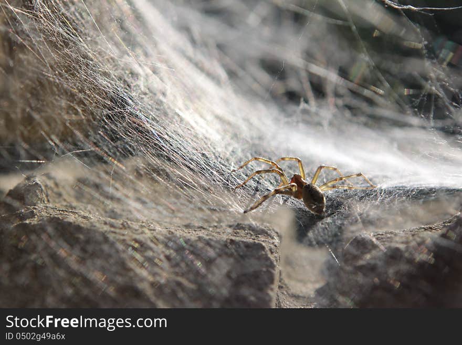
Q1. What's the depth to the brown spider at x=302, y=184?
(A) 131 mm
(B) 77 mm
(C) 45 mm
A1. A

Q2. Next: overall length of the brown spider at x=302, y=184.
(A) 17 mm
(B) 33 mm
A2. B

